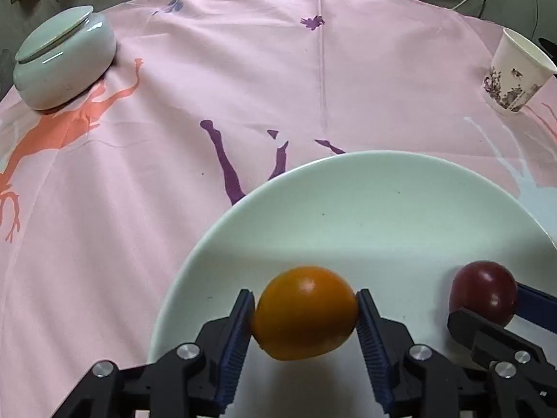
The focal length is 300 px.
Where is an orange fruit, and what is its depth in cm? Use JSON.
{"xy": [307, 311], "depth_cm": 10.2}
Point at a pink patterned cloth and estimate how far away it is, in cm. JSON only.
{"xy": [72, 216], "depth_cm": 16.7}
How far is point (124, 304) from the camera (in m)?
0.144
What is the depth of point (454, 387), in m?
0.060
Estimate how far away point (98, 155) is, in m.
0.191
